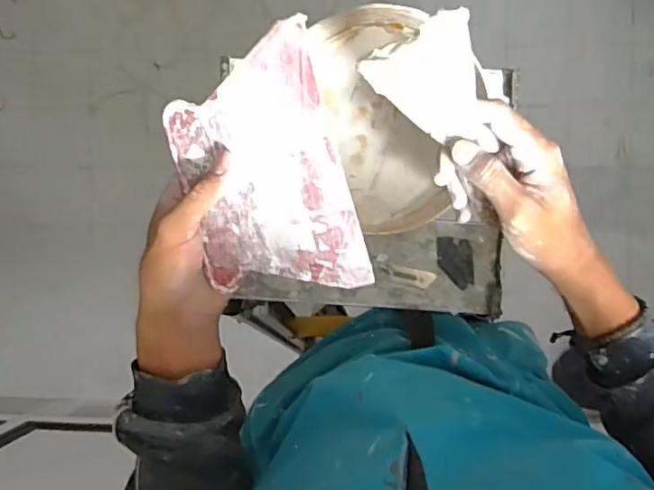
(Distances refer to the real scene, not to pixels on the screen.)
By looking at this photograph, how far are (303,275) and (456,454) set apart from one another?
14.8 cm

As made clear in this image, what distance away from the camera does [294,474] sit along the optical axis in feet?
1.277

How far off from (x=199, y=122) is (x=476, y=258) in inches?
12.21

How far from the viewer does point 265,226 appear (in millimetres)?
400

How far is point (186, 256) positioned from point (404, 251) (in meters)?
0.257

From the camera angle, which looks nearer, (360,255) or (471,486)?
(471,486)

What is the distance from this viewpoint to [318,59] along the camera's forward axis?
55.7 cm

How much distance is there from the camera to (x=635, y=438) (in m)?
0.421

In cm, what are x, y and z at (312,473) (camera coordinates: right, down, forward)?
(-0.9, 14.5, 37.1)

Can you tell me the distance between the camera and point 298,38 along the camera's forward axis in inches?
14.82

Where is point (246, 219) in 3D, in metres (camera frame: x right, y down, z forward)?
(-0.055, -0.017, 0.406)

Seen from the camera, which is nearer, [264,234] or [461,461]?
[461,461]

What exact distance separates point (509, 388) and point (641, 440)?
106mm

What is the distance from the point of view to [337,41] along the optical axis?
55.6cm

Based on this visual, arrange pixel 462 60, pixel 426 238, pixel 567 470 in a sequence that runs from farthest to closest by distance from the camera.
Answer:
pixel 426 238
pixel 462 60
pixel 567 470

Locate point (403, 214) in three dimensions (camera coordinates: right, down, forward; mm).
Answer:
(76, -30, 578)

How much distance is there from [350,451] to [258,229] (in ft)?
0.514

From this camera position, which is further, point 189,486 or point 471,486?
point 189,486

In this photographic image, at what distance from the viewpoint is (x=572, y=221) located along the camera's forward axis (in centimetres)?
38.9

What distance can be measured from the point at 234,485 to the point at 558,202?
0.311 m

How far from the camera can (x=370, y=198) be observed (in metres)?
0.574

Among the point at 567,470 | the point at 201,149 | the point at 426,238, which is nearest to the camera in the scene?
the point at 567,470

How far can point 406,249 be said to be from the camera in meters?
0.590
